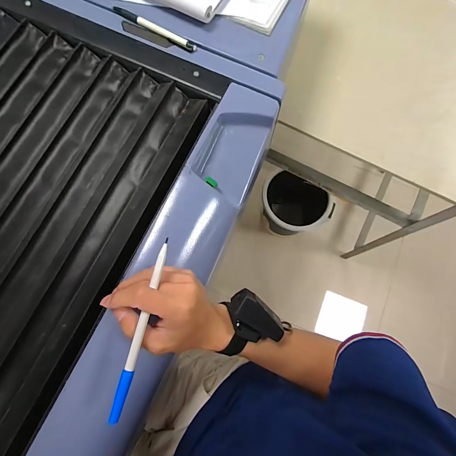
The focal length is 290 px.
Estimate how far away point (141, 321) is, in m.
0.286
